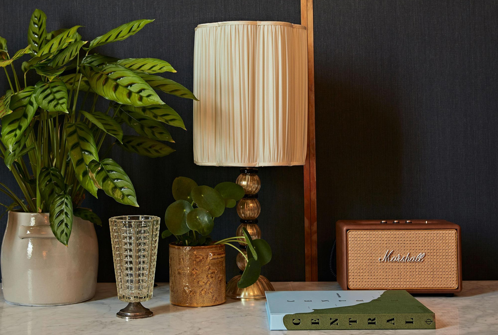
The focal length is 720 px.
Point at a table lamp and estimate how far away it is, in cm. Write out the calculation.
Location: (251, 110)
Edges: (247, 297), (251, 21)
Apparent size = √((251 − 247)² + (297 − 21)²) = 276 px
Physical size ≈ 59.7 cm
Distance from the camera = focal length × physical size / apparent size = 720 × 59.7 / 276 = 155.7 cm
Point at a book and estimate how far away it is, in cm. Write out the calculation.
Location: (346, 311)
Edges: (267, 307), (433, 313)
Apparent size = √((433 − 267)² + (313 − 307)²) = 166 px
Physical size ≈ 32.4 cm
Distance from the camera = focal length × physical size / apparent size = 720 × 32.4 / 166 = 140.5 cm
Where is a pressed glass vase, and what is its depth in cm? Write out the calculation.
Location: (135, 261)
Edges: (135, 317), (136, 215)
Apparent size = √((136 − 135)² + (317 − 215)²) = 102 px
Physical size ≈ 20.7 cm
Distance from the camera = focal length × physical size / apparent size = 720 × 20.7 / 102 = 146.1 cm
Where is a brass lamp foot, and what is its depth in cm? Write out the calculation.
Location: (249, 290)
Edges: (226, 290), (274, 288)
Apparent size = √((274 − 226)² + (290 − 288)²) = 48 px
Physical size ≈ 10.7 cm
Distance from the camera = focal length × physical size / apparent size = 720 × 10.7 / 48 = 160.5 cm
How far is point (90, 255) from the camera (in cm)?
157.4
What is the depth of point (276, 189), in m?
1.807
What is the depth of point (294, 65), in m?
1.569
